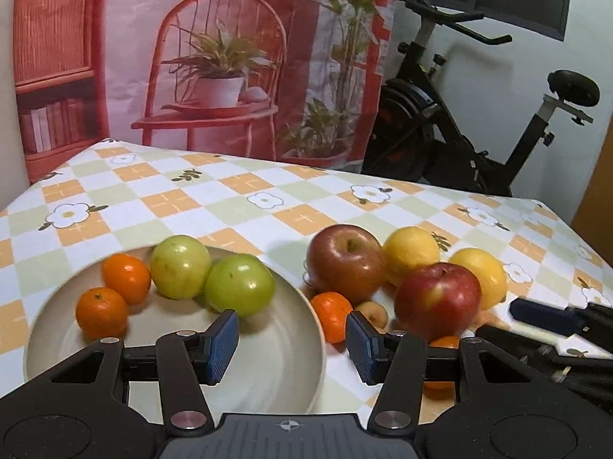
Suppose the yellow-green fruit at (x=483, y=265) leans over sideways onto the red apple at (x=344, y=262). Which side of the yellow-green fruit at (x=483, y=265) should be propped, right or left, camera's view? left
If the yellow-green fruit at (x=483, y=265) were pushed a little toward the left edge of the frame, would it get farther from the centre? no
